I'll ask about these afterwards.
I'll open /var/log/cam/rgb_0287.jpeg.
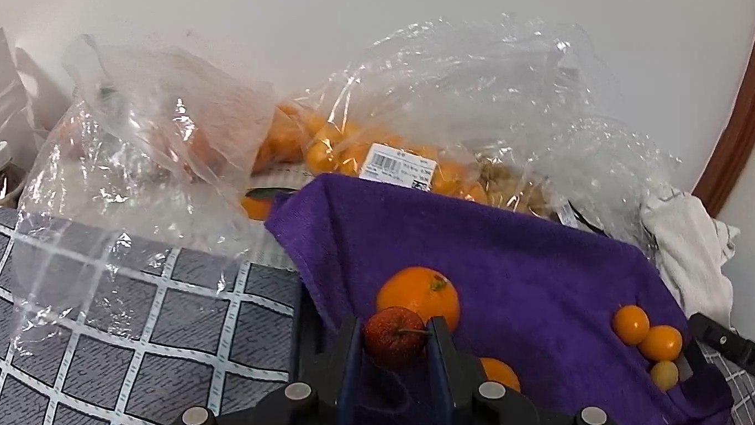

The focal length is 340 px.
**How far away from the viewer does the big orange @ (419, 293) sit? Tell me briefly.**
Close to 15.9 centimetres.

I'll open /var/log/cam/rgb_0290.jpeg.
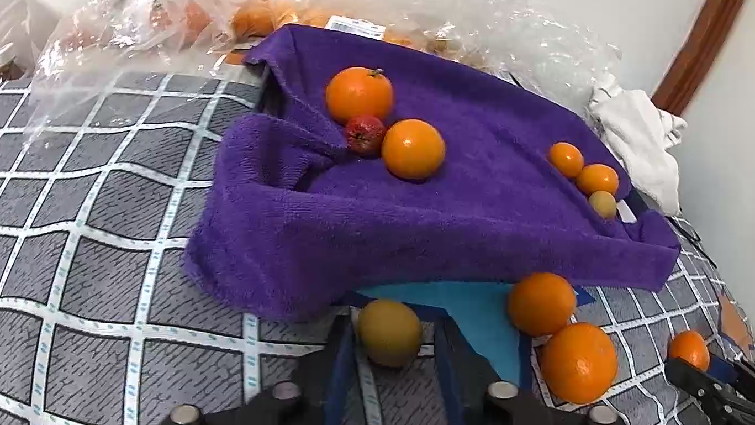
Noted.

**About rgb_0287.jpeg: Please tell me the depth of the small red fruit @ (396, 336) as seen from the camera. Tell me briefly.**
Its depth is about 11.0 centimetres.

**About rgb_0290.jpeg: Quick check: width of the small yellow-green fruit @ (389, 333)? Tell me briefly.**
The small yellow-green fruit @ (389, 333): about 2.4 centimetres.

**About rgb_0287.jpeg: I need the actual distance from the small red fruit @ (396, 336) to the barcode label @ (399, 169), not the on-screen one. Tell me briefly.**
My estimate is 19.3 centimetres.

